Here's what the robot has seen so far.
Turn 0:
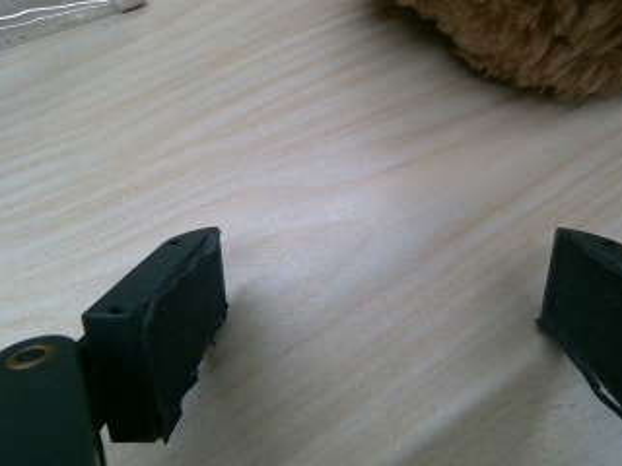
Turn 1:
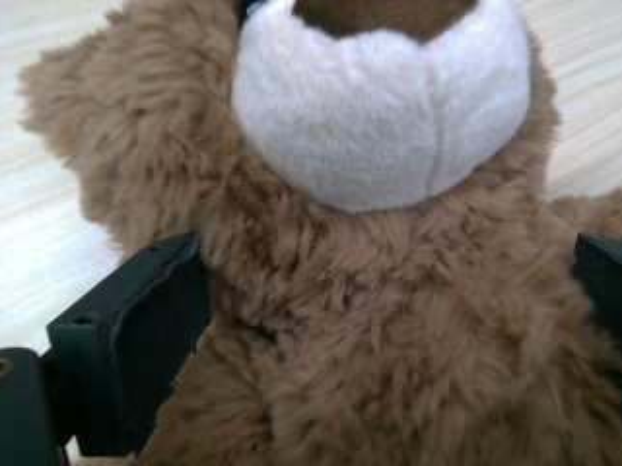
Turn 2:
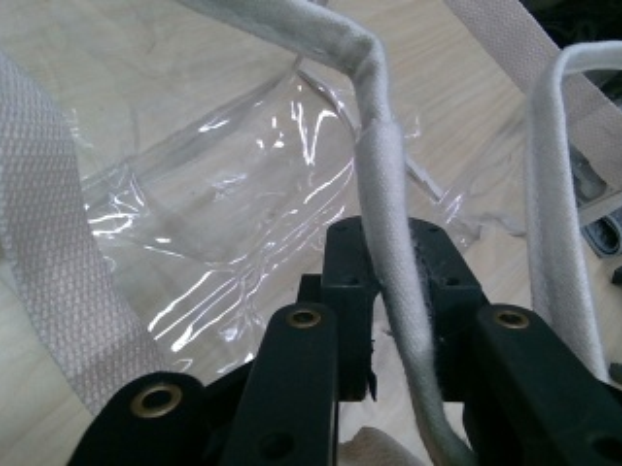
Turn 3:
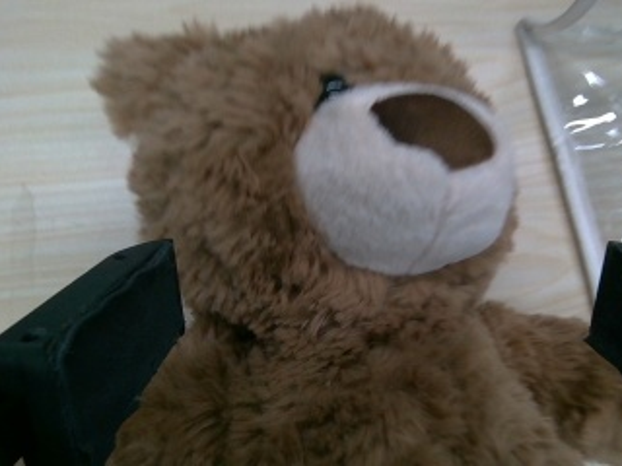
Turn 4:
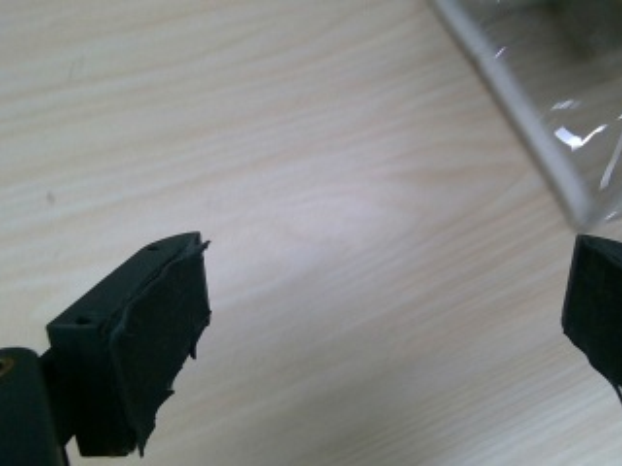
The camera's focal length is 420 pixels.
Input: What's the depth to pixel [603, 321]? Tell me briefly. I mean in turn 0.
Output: Roughly 70 mm.
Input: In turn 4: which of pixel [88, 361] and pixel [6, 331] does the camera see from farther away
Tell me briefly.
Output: Pixel [6, 331] lies farther out.
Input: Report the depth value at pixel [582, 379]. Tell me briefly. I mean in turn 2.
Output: Estimated at 56 mm.
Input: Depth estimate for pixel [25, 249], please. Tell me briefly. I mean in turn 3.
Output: 210 mm.
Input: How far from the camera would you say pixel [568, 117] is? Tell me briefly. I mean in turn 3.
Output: The camera is 251 mm from pixel [568, 117].
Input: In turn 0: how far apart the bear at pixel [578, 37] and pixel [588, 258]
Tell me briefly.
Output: Looks like 68 mm.
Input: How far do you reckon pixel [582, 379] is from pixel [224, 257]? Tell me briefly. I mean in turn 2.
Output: About 231 mm.
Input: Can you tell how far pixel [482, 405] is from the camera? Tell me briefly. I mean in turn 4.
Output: Looks like 148 mm.
